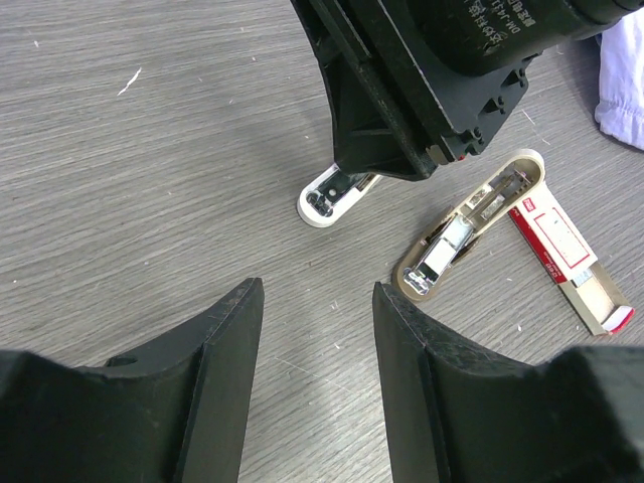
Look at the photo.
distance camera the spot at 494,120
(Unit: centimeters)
15.0 cm.
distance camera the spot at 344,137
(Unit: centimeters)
19.4 cm.
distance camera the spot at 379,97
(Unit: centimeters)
14.2 cm.
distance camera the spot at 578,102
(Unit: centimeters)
36.7 cm.
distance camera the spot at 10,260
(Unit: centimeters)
18.8 cm.
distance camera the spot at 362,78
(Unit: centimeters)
13.9 cm.
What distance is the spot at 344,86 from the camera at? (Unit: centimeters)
16.9 cm.
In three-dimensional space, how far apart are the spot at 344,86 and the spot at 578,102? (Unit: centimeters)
31.1 cm.
